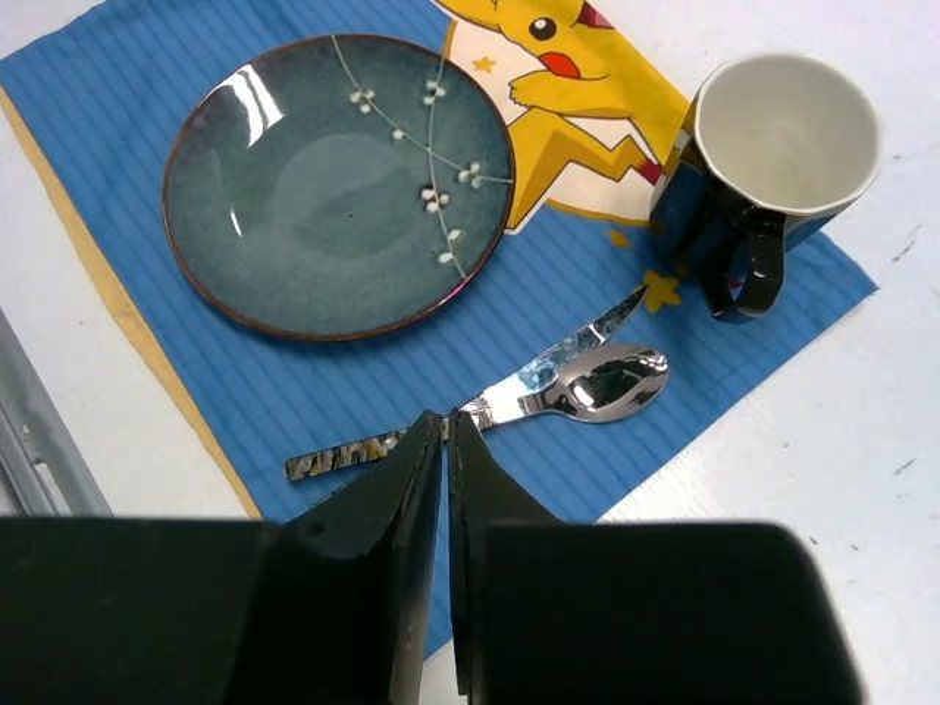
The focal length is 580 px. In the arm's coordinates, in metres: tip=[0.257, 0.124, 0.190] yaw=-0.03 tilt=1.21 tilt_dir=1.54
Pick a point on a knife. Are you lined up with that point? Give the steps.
Knife: pixel (539, 370)
Spot straight below the gripper: (457, 493)
Gap right in the image ≈ 0.046 m
Gap up in the image ≈ 0.069 m
Image right, in the arm's axes = (cos(yaw), sin(yaw)) = (cos(-0.03), sin(-0.03)) = (1.000, -0.030)
Image up, in the arm's axes = (-sin(yaw), cos(yaw)) = (0.030, 1.000)
Move = gap right × image right + gap up × image up = 0.046 × (1.000, -0.030) + 0.069 × (0.030, 1.000) = (0.048, 0.068) m
New position = tip + move = (0.257, 0.124) + (0.048, 0.068) = (0.305, 0.192) m
Length of the move = √(0.048² + 0.068²) = 0.083 m
Lined up (within 0.02 m)? 0.083 ≥ 0.02, so no
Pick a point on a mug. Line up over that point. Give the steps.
Mug: pixel (779, 146)
Spot straight below the gripper: (457, 493)
Gap right in the image ≈ 0.150 m
Gap up in the image ≈ 0.150 m
Image right, in the arm's axes = (cos(yaw), sin(yaw)) = (cos(-0.03), sin(-0.03)) = (1.000, -0.030)
Image up, in the arm's axes = (-sin(yaw), cos(yaw)) = (0.030, 1.000)
Move = gap right × image right + gap up × image up = 0.150 × (1.000, -0.030) + 0.150 × (0.030, 1.000) = (0.154, 0.145) m
New position = tip + move = (0.257, 0.124) + (0.154, 0.145) = (0.411, 0.269) m
Length of the move = √(0.154² + 0.145²) = 0.212 m
Lined up already (within 0.02 m)? 0.212 ≥ 0.02, so no
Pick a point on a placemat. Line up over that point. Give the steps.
Placemat: pixel (103, 91)
Spot straight below the gripper: (457, 493)
Gap right in the image ≈ -0.250 m
Gap up in the image ≈ 0.269 m
Image right, in the arm's axes = (cos(yaw), sin(yaw)) = (cos(-0.03), sin(-0.03)) = (1.000, -0.030)
Image up, in the arm's axes = (-sin(yaw), cos(yaw)) = (0.030, 1.000)
Move = gap right × image right + gap up × image up = -0.250 × (1.000, -0.030) + 0.269 × (0.030, 1.000) = (-0.242, 0.277) m
New position = tip + move = (0.257, 0.124) + (-0.242, 0.277) = (0.015, 0.401) m
Length of the move = √((-0.242)² + 0.277²) = 0.368 m
Lined up already (within 0.02 m)? 0.368 ≥ 0.02, so no
